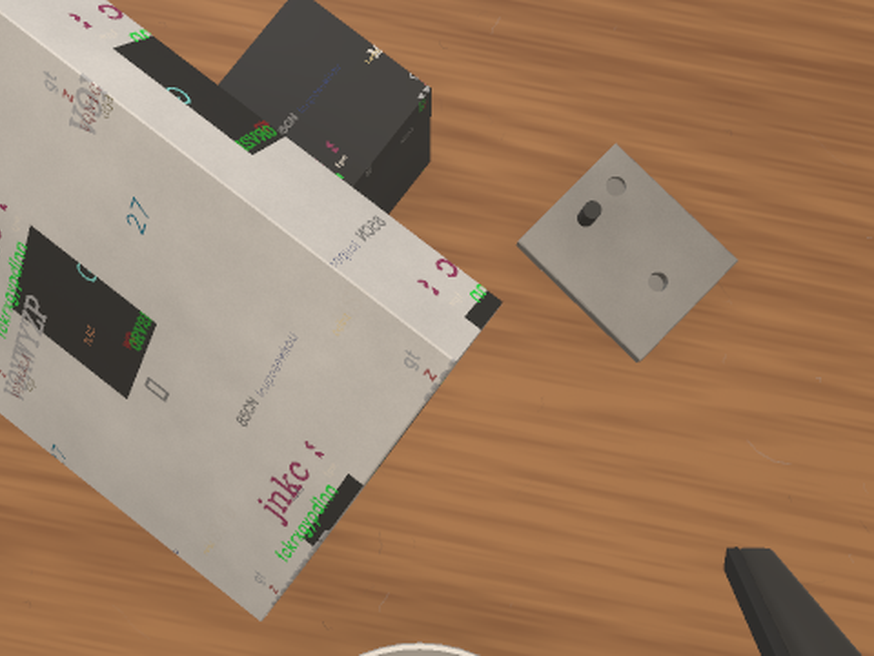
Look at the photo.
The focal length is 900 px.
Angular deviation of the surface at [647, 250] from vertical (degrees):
90
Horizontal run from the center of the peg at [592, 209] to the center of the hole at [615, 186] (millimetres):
18
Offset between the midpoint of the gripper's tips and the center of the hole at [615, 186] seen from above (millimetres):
139
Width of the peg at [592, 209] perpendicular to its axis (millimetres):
7
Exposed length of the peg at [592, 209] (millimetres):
15
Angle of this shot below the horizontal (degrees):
84
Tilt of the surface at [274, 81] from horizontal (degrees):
0
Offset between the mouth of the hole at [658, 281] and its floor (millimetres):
7
